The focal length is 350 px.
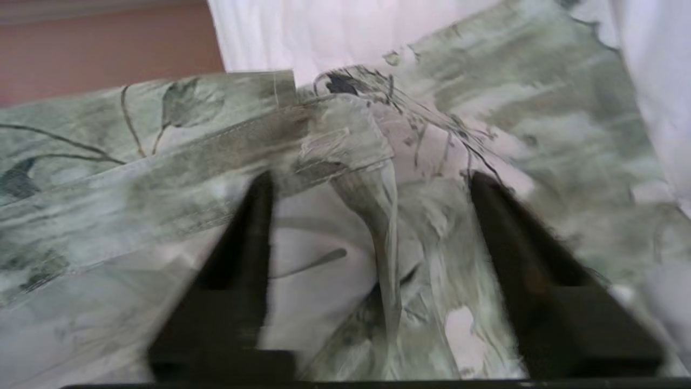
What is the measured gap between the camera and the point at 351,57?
34.0 centimetres

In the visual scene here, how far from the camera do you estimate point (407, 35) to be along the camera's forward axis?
0.882ft

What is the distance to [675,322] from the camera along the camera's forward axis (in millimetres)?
193
